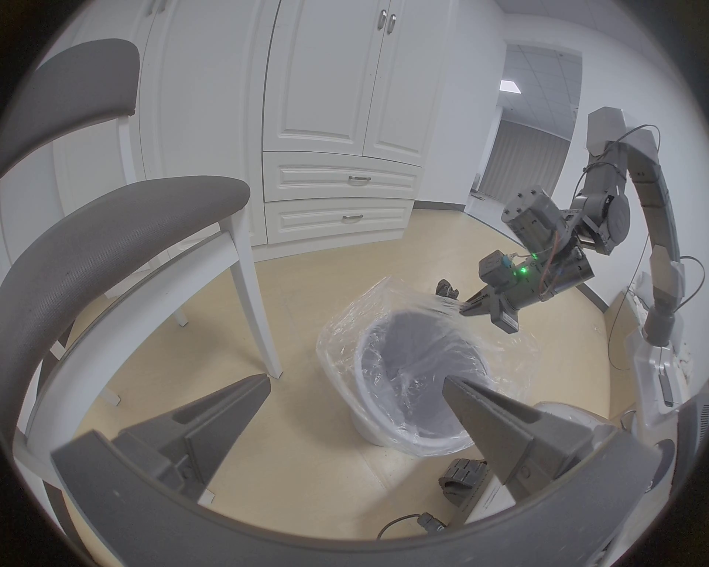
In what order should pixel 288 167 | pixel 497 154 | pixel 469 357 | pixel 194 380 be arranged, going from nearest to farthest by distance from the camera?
1. pixel 469 357
2. pixel 194 380
3. pixel 288 167
4. pixel 497 154

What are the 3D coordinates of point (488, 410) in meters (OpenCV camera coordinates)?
(0.050, 0.046, 0.053)

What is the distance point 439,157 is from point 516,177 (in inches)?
196.89

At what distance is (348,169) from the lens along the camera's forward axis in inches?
28.16

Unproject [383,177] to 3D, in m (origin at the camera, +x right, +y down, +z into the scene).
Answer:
(0.135, -0.496, 0.816)

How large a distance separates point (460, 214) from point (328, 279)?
2.107 m

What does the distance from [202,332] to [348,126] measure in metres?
0.874

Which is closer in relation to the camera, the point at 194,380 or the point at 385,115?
the point at 194,380

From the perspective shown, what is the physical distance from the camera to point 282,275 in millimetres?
745

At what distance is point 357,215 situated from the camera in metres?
0.891

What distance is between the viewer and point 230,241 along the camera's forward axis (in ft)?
0.643

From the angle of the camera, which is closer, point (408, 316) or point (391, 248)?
point (408, 316)

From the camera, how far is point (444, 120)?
4.252 ft

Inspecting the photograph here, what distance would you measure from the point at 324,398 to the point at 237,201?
0.437m

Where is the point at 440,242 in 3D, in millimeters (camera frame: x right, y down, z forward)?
(602, -294, 1254)

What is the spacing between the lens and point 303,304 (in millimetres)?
640

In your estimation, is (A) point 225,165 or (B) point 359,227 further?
(B) point 359,227

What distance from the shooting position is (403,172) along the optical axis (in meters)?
0.848

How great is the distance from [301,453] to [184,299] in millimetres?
377

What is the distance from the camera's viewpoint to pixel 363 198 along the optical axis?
0.841 meters

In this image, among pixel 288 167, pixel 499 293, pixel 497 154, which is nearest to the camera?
pixel 499 293

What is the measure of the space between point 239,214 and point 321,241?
0.720 m

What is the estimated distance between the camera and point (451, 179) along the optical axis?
1.808 m
